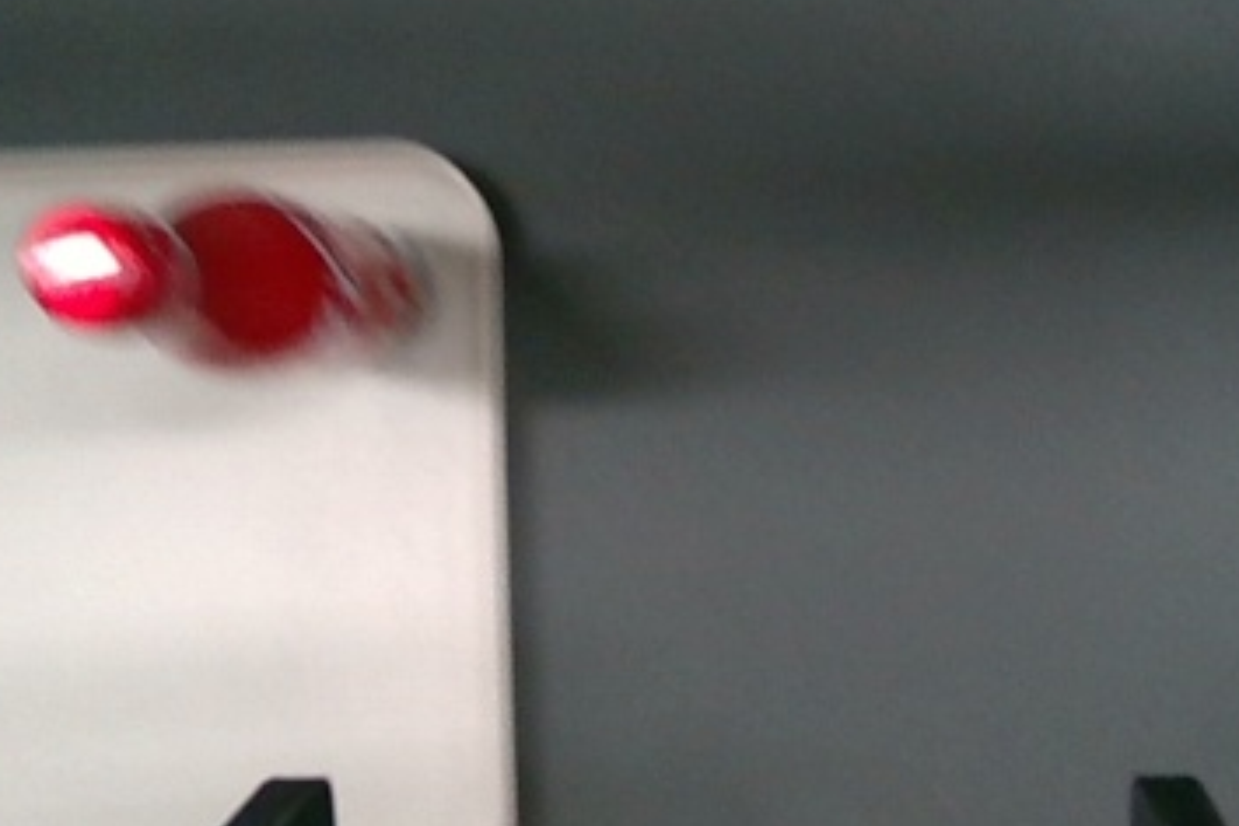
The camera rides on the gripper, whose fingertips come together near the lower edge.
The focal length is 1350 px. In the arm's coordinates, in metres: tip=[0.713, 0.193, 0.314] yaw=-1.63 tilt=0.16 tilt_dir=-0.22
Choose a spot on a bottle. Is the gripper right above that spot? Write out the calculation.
Bottle: pixel (239, 281)
Going straight down, the gripper lands at: (760, 515)
Offset right in the picture ≈ -0.128 m
Offset up in the picture ≈ 0.076 m
Picture right, in the arm's axes = (cos(yaw), sin(yaw)) = (cos(-1.63), sin(-1.63)) = (-0.059, -0.998)
Picture up, in the arm's axes = (-sin(yaw), cos(yaw)) = (0.998, -0.059)
Move = offset right × picture right + offset up × picture up = -0.128 × (-0.059, -0.998) + 0.076 × (0.998, -0.059) = (0.083, 0.123) m
New position = tip + move = (0.713, 0.193) + (0.083, 0.123) = (0.796, 0.316) m
Distance to move = √(0.083² + 0.123²) = 0.148 m
Lined up (within 0.02 m)? 0.148 ≥ 0.02, so no
